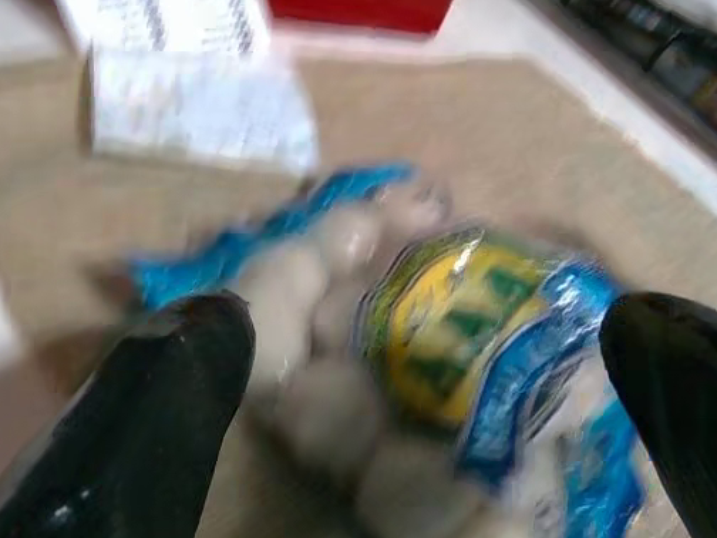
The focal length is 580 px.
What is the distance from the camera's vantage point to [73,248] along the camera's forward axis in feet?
0.490

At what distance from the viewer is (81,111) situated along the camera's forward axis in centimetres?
18.2

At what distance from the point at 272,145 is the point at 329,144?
0.091ft

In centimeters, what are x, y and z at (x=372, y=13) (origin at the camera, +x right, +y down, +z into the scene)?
(0.7, -13.7, 30.3)

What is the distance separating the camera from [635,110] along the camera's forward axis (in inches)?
15.72

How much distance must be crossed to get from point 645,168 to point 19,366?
0.330 metres

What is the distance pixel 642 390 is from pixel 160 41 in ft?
0.671

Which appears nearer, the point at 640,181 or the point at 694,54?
the point at 640,181

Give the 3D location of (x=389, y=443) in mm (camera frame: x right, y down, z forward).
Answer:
(6, 37, 123)

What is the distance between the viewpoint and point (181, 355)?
75 mm

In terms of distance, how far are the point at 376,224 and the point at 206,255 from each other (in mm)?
51

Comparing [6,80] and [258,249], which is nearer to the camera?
[258,249]

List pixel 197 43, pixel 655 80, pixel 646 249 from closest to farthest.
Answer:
pixel 197 43
pixel 646 249
pixel 655 80

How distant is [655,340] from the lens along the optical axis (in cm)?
8.7

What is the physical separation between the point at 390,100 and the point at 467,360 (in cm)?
16.3

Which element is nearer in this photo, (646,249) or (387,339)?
(387,339)

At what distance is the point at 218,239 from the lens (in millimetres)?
164

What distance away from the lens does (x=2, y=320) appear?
133 millimetres

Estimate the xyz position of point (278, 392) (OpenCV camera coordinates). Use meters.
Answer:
(-0.017, 0.026, 0.124)

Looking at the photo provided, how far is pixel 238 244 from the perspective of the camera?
0.518 feet

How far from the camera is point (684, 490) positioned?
7.8 cm

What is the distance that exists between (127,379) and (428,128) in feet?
0.719

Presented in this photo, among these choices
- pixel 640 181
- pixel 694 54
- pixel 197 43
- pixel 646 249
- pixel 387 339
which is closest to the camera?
pixel 387 339
